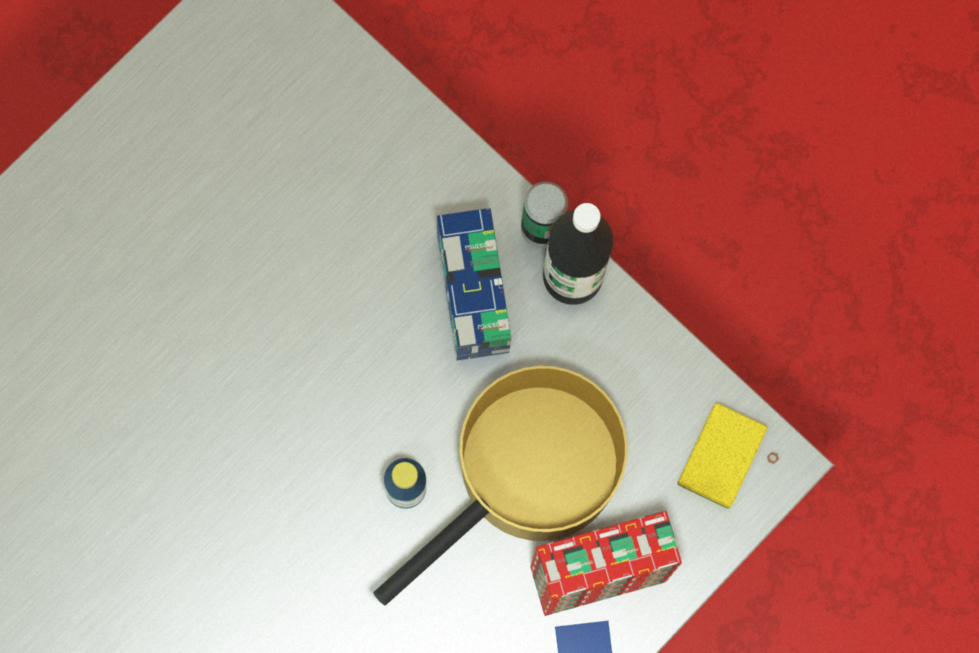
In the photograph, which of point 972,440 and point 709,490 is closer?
point 709,490

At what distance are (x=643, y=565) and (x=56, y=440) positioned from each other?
2.482 ft

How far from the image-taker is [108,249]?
3201mm

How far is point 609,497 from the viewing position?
3035 millimetres

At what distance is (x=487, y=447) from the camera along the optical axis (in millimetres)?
3156

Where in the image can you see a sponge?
(722,456)

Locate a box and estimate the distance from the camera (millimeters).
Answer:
(605, 563), 2923 millimeters

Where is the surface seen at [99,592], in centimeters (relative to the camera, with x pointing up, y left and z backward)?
(-32.3, 47.5, -311.4)

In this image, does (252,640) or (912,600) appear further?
(912,600)

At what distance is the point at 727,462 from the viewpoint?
3135 millimetres

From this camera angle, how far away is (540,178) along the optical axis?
158.18 inches

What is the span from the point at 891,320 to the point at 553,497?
3.360 ft

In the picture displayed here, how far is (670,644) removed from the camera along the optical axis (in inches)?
152.48

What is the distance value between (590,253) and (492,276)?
167mm

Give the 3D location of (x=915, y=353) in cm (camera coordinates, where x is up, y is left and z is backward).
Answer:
(-4.2, -66.1, -397.3)

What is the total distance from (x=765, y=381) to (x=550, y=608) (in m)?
1.032

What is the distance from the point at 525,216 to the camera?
10.229 feet

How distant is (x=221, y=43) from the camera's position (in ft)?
10.694

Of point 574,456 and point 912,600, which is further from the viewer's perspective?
point 912,600
